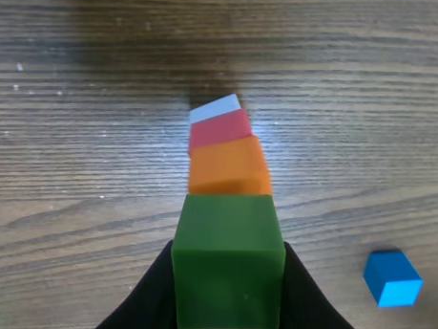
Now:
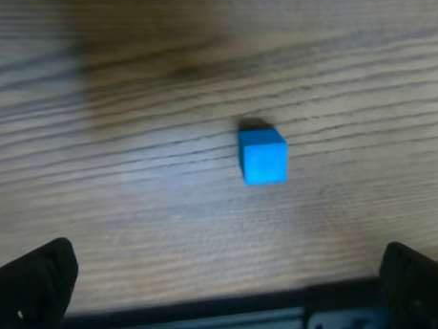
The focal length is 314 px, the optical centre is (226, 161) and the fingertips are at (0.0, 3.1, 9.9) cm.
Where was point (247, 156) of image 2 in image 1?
[385, 290]
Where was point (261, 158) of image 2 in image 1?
[396, 291]
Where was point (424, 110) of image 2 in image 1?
out of view
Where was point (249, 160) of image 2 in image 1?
[386, 293]
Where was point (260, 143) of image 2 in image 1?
[397, 279]
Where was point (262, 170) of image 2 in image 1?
[394, 299]
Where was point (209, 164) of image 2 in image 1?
[335, 275]
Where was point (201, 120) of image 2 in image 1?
[340, 246]
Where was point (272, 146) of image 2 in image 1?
[408, 283]
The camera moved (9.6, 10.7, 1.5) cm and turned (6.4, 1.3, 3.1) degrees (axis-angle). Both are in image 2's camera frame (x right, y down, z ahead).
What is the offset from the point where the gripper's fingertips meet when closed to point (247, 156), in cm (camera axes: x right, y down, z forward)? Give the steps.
Match in image 1: (385, 290)
Lens distortion: small
Without the rotation = (385, 290) rotated by (-6.4, -1.3, -3.1) degrees = (392, 322)
Disparity in y = 322 − 156 = 166 px
Pixels from centre = 322 − 161 = 161 px
Depth = (focal length × move down − pixels from centre × move ahead) ÷ disparity = (314 × 10.7 − 161 × 1.5) ÷ 166 = (3359.8 − 241.5) ÷ 166 = 3118.3 ÷ 166 = 18.8 cm
Right of the camera = (x − centre x) × depth ÷ focal length = (247 − 226) × 18.8 ÷ 314 = 1.3 cm
Down from the camera = (y − centre y) × depth ÷ focal length = (156 − 161) × 18.8 ÷ 314 = -0.3 cm
From the fingertips = (right, down, depth) − fingertips = (1.3, -0.3, 18.8) − (0.0, 3.1, 9.9) = (1.3, -3.4, 8.9) cm
Between the fingers? no
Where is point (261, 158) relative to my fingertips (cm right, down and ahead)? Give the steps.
Match in image 1: (396, 291)
Lens distortion: small
Without the rotation = (396, 291) rotated by (-6.4, -1.3, -3.1) degrees = (404, 322)
Disparity in y = 322 − 158 = 164 px
Pixels from centre = 322 − 161 = 161 px
Depth = (focal length × move down − pixels from centre × move ahead) ÷ disparity = (314 × 10.7 − 161 × 1.5) ÷ 164 = (3359.8 − 241.5) ÷ 164 = 3118.3 ÷ 164 = 19.0 cm
Right of the camera = (x − centre x) × depth ÷ focal length = (261 − 226) × 19.0 ÷ 314 = 2.1 cm
Down from the camera = (y − centre y) × depth ÷ focal length = (158 − 161) × 19.0 ÷ 314 = -0.2 cm
From the fingertips = (right, down, depth) − fingertips = (2.1, -0.2, 19.0) − (0.0, 3.1, 9.9) = (2.1, -3.3, 9.1) cm
Between the fingers? no
